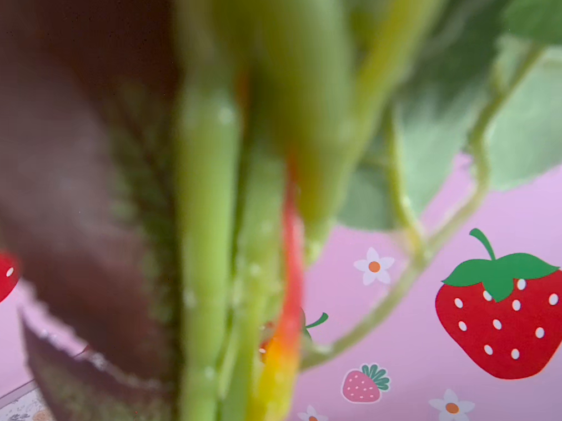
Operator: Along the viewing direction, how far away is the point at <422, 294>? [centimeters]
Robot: 67.6 centimetres
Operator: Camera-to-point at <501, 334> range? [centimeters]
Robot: 64.8 centimetres
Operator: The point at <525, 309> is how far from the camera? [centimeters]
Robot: 63.5 centimetres
